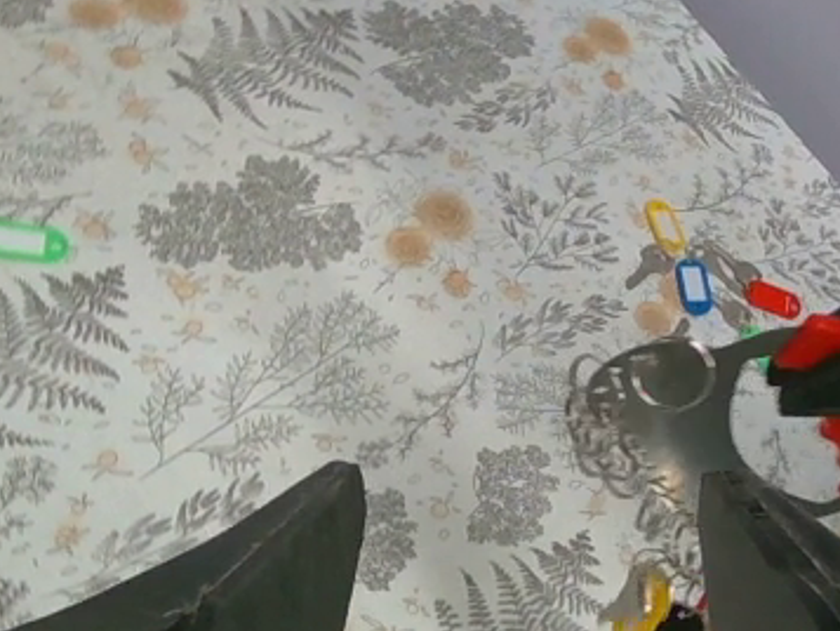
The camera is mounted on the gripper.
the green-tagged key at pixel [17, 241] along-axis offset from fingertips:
11 in
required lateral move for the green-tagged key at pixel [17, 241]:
Left
